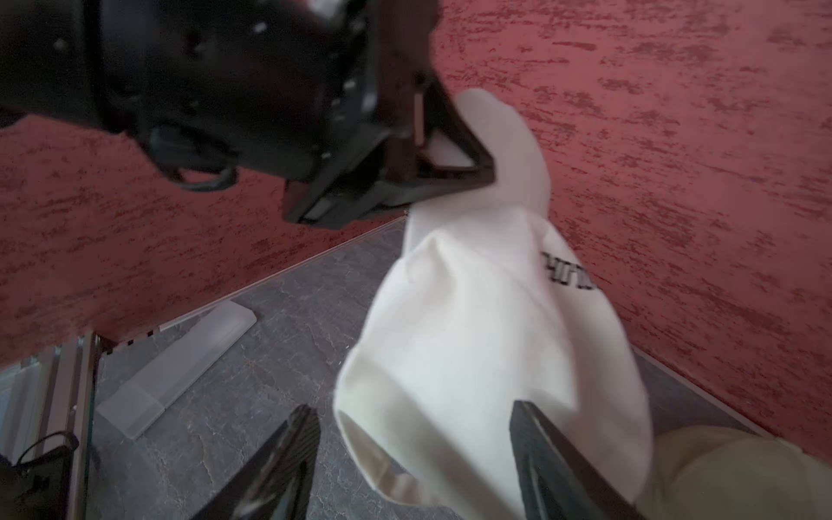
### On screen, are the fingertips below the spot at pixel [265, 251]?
yes

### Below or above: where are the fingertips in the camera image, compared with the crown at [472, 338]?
below

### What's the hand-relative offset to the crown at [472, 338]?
2.4 centimetres to the right, 0.7 centimetres up and 2.9 centimetres forward

